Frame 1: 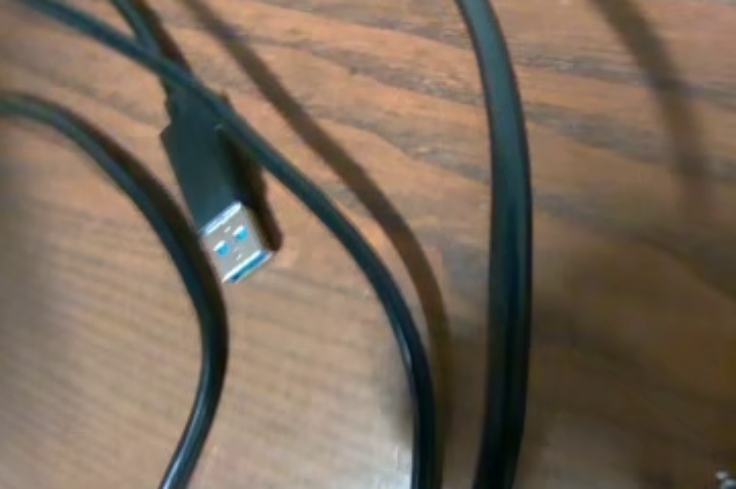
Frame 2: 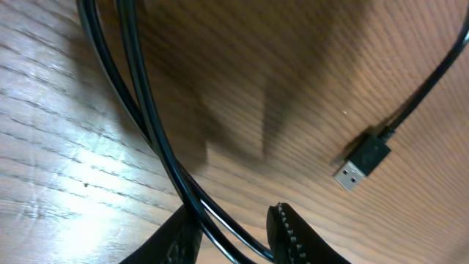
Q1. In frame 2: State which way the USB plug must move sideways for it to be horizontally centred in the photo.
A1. Left.

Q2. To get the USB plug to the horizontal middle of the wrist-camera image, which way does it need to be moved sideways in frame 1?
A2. Right.

